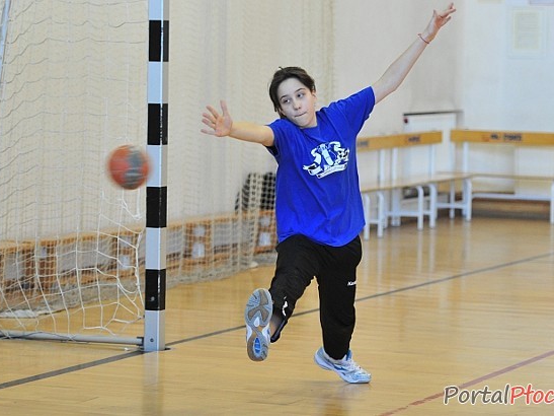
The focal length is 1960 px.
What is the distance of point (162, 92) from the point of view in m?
9.66

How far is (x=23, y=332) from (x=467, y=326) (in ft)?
8.38

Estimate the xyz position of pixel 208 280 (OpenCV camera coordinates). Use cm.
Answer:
(-51, 54, 1453)

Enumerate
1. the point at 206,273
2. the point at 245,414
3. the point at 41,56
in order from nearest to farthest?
the point at 245,414 < the point at 41,56 < the point at 206,273

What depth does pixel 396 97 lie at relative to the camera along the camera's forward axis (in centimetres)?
2165

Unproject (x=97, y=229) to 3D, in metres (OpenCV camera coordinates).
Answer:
(-1.14, 0.14, 12.45)

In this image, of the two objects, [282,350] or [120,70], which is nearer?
[282,350]

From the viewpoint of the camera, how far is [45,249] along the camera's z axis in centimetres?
1236

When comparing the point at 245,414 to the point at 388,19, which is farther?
the point at 388,19

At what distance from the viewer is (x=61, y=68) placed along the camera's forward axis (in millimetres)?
12664

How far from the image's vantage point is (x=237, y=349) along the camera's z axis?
9981 mm

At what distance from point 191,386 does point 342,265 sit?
914 mm

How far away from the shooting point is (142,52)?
1401 cm

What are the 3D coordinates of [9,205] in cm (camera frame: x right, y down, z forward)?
(-162, -2, 1188)

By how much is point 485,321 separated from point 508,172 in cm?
1226

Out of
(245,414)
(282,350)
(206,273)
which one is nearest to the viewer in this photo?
(245,414)

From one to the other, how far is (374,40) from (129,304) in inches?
341

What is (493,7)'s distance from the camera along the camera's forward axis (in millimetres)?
23598

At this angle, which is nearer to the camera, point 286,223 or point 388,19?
point 286,223

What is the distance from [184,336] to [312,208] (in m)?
2.85

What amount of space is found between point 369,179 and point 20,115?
9.21 meters

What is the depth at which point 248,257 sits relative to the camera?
15.6m

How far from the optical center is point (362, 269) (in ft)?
51.0
